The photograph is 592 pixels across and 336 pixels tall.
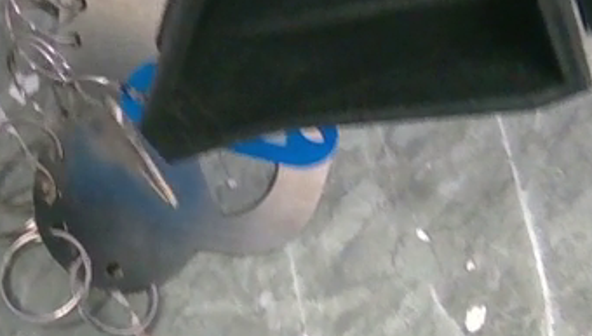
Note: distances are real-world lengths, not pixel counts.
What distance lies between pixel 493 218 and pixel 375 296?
47 millimetres

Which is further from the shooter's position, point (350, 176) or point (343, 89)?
point (350, 176)

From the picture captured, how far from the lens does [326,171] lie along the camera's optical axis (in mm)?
216

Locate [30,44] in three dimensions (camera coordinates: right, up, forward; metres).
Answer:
(-0.068, 0.032, 0.190)

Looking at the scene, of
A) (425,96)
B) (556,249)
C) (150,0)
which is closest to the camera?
(425,96)

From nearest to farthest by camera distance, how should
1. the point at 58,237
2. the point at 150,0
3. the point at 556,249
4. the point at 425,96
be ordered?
the point at 425,96 < the point at 58,237 < the point at 150,0 < the point at 556,249

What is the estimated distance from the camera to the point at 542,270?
0.239 m

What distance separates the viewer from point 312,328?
0.204 metres

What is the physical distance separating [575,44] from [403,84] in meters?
0.027

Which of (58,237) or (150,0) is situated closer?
(58,237)

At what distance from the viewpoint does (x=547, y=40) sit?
0.119 metres

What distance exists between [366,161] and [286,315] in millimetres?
51

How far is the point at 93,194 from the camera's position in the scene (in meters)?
0.187

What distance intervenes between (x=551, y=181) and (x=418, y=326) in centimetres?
6.5

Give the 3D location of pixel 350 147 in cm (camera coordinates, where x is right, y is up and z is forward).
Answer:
(1.4, 0.5, 22.2)

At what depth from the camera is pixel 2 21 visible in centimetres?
18.9

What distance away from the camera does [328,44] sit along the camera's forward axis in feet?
0.436

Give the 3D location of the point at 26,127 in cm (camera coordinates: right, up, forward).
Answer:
(-6.8, 1.1, 18.5)

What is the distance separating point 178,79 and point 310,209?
8.1 centimetres

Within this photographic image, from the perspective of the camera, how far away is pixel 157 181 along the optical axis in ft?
0.640

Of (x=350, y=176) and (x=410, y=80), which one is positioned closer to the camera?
(x=410, y=80)

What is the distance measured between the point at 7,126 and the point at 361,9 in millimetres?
103

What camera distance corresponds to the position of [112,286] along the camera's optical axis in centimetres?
18.4
